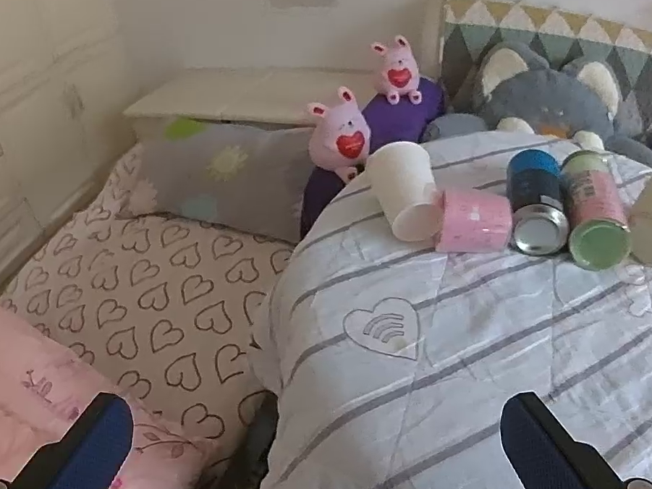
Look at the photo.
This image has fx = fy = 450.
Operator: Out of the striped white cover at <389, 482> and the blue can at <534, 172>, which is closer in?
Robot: Should be the striped white cover.
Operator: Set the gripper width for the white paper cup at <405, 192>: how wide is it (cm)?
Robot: About 5.7 centimeters across.
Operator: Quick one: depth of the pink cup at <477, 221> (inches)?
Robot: Somewhere near 15.0 inches.
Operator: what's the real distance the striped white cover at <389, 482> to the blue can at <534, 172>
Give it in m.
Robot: My estimate is 0.325 meters.
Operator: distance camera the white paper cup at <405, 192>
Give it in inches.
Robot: Estimated at 16.2 inches.
